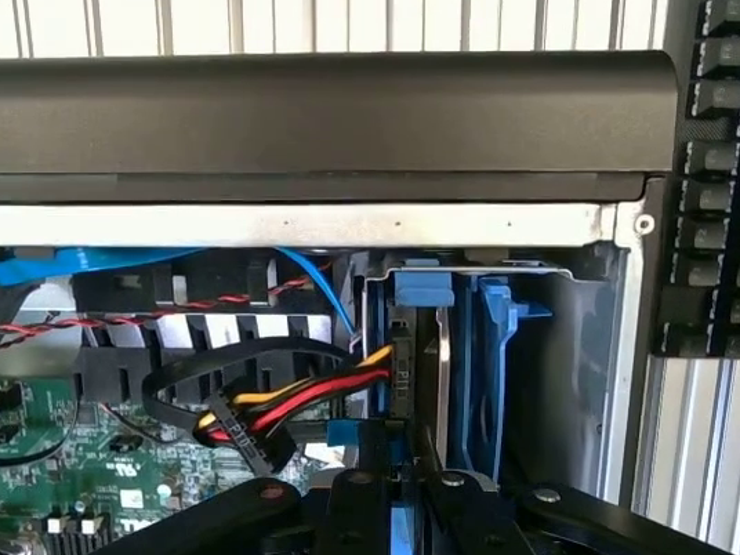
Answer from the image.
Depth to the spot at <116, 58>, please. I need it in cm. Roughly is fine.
14 cm
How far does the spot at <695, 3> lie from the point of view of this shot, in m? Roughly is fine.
0.28 m
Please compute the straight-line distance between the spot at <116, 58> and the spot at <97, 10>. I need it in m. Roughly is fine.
0.20 m
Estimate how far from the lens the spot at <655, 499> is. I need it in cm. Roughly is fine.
34 cm
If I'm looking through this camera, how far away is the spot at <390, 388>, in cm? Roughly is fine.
17 cm
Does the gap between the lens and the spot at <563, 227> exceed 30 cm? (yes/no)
No
